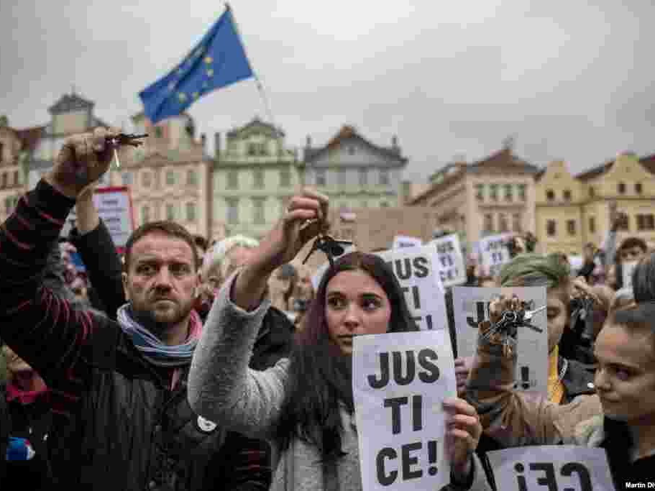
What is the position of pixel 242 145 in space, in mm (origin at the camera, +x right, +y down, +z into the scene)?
(-7617, -8979, 57786)

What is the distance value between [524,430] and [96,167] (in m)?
1.79

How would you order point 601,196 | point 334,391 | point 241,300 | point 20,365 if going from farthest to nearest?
point 601,196 > point 20,365 > point 334,391 > point 241,300

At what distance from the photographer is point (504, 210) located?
5962 cm

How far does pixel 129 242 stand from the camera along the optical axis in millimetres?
3143

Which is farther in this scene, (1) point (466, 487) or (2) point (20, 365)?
(2) point (20, 365)

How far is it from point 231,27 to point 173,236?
24.6ft

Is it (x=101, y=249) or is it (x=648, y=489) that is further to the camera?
(x=101, y=249)

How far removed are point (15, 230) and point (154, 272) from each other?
77 centimetres

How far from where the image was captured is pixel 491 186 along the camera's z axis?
59648 mm

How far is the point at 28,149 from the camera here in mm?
58890

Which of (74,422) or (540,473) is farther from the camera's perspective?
(74,422)

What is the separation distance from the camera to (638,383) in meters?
2.11

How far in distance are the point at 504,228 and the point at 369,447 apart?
59.1 meters

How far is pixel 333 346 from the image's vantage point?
2605mm

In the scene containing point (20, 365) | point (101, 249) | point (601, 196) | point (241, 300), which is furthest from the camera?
point (601, 196)

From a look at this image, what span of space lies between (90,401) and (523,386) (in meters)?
1.82

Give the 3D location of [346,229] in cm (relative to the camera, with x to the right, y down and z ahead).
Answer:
(40, -34, 1366)

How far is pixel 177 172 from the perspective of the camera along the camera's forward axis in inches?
2262

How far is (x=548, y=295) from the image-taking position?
3.50 m

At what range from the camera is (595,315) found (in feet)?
14.8

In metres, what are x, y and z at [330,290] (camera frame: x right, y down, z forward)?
(0.01, 0.19, 2.75)

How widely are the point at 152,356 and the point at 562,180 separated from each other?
207 ft
